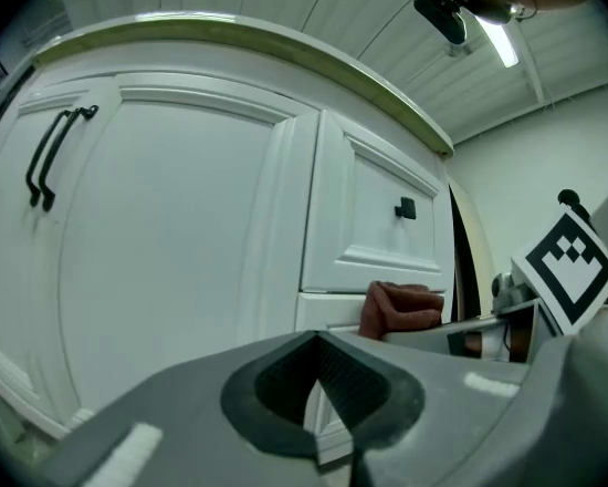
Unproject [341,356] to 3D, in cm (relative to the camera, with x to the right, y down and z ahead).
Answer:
(2.0, 6.2, 7.8)

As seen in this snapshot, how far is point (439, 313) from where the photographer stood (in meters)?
0.105

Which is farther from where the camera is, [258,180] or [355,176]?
[355,176]

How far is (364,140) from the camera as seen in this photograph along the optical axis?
0.649 feet

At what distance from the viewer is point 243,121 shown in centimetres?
15.3

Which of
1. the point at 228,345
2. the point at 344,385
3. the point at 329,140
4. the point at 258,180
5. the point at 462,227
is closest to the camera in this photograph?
the point at 344,385

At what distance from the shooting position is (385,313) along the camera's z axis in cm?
12.3

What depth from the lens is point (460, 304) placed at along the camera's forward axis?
120.9cm

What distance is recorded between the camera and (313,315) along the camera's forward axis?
0.148m

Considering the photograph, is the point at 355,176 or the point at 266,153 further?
the point at 355,176

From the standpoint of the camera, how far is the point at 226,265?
0.439 feet

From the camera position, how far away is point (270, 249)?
0.476 ft

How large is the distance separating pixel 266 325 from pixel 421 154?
40.3 cm

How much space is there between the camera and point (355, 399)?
0.063 meters

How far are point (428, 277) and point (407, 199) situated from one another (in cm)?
13.1

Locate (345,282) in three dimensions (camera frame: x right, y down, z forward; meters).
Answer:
(0.043, 0.041, 0.166)

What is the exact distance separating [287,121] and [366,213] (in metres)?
0.143

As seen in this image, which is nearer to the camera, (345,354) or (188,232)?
(345,354)

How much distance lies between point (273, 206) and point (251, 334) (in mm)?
116

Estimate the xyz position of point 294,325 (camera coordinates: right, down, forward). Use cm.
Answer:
(-0.9, 7.6, 14.4)

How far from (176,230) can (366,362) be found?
161 mm

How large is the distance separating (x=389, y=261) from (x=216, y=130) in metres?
0.247

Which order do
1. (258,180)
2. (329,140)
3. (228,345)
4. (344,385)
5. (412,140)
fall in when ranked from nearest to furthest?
(344,385) < (228,345) < (258,180) < (329,140) < (412,140)
